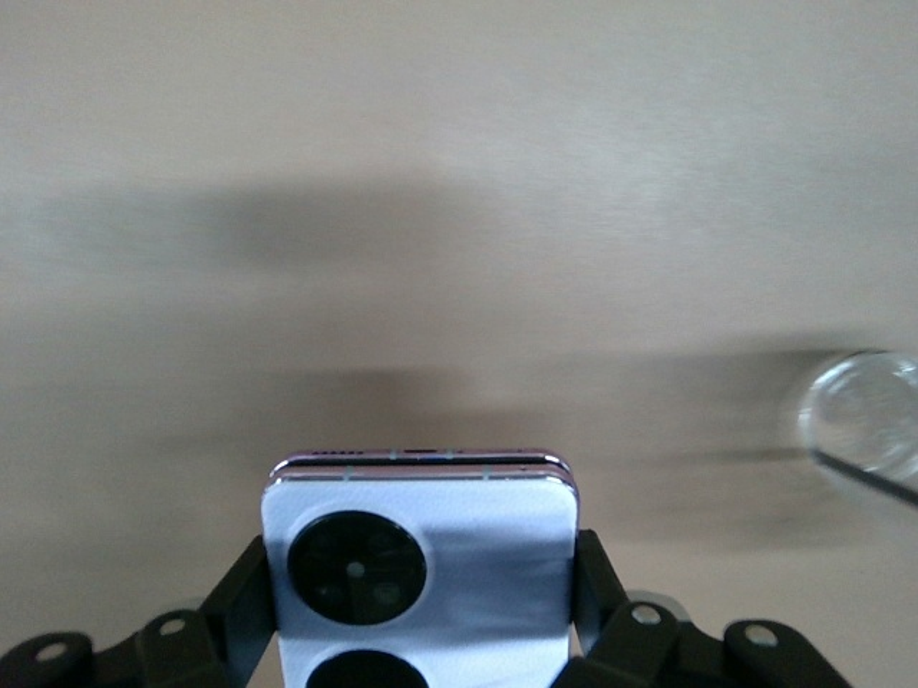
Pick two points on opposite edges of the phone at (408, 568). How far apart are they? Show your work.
Actual span ≈ 6.9 cm
Edge pixels: (271, 568), (571, 568)
Apparent span = 571 - 271 = 300 px
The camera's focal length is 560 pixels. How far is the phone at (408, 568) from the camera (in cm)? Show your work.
Distance = focal length × actual span / apparent span = 560 × 6.9 / 300 = 12.9 cm
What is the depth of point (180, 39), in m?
0.199
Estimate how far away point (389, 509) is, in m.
0.123
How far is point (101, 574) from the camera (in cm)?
25.3
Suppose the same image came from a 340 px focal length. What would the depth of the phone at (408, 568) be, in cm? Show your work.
Distance = focal length × actual span / apparent span = 340 × 6.9 / 300 = 7.8 cm
